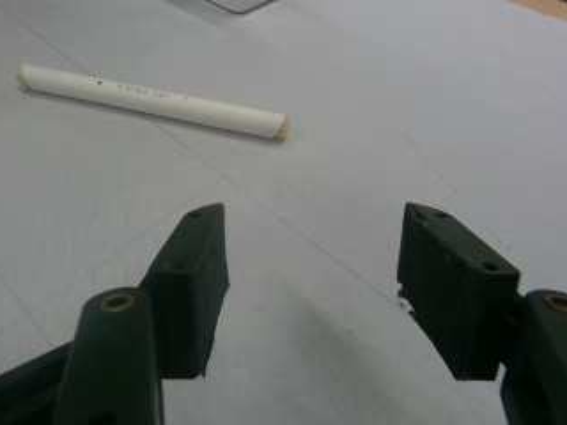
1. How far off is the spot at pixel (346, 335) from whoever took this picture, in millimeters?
The spot at pixel (346, 335) sits about 135 millimeters away.
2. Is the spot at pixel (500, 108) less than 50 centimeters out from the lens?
Yes
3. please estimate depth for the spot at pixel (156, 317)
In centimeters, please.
7.4 centimeters from the camera.
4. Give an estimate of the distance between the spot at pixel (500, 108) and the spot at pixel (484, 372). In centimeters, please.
Looks like 19.7 centimeters.
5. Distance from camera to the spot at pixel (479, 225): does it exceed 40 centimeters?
No
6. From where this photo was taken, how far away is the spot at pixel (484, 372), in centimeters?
That's 7.4 centimeters.
